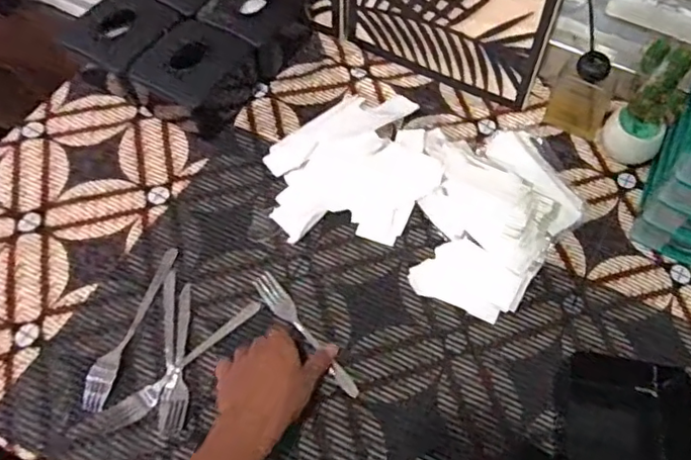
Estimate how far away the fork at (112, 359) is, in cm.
67.3
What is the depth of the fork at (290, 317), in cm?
69.6
